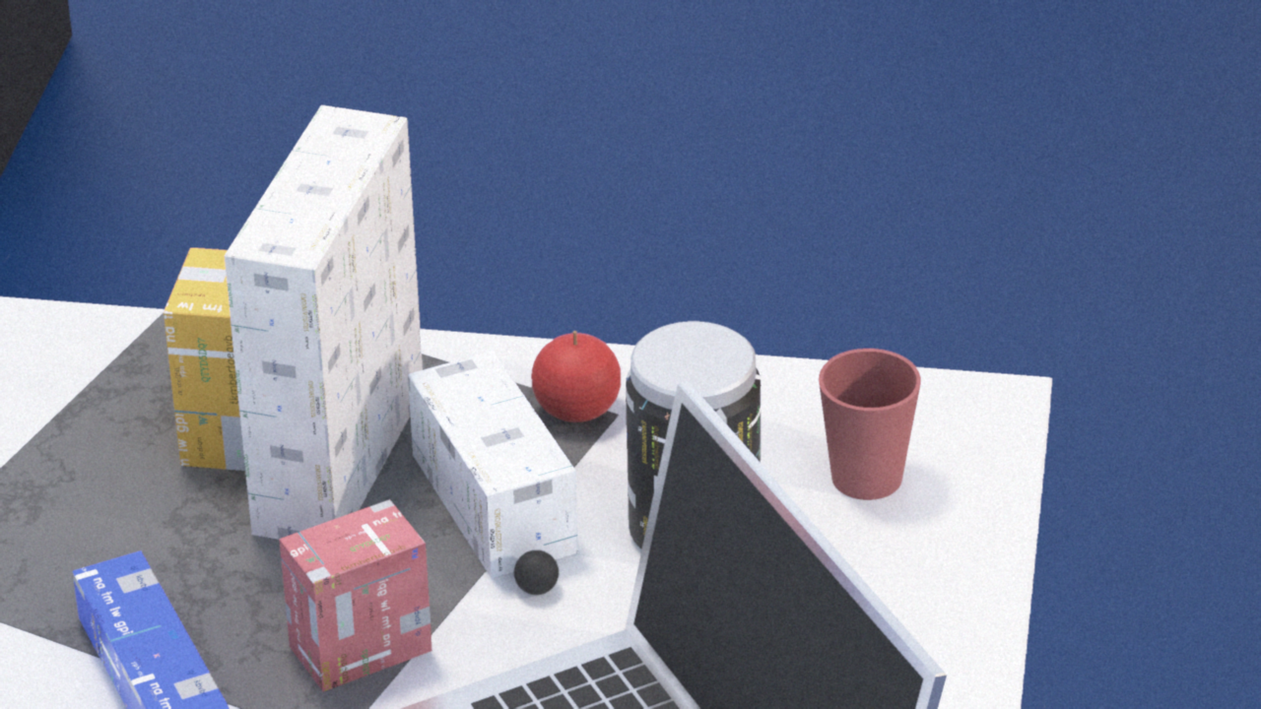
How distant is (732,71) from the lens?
4003mm

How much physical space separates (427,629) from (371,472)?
0.175 metres

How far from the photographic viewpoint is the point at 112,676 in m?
2.325

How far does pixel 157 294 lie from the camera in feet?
12.109

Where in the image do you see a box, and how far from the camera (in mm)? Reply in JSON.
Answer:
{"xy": [493, 462], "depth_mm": 2390}

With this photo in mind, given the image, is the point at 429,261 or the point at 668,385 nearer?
the point at 668,385

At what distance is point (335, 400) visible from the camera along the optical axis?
93.59 inches

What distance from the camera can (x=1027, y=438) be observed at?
8.254 ft

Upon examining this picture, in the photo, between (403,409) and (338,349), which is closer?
(338,349)

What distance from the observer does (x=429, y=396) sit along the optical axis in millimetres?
2447

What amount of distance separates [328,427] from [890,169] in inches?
61.55

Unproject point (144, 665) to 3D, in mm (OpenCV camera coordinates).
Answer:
(-298, 190, 2282)

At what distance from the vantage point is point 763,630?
7.207 ft

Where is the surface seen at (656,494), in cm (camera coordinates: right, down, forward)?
(1.6, 8.6, 229.4)

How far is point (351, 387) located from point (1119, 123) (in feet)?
5.505

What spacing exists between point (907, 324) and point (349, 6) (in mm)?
840

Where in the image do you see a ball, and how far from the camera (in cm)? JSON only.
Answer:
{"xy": [536, 572], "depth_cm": 237.5}

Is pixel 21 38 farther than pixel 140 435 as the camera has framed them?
Yes

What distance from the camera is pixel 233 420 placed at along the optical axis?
247.4cm
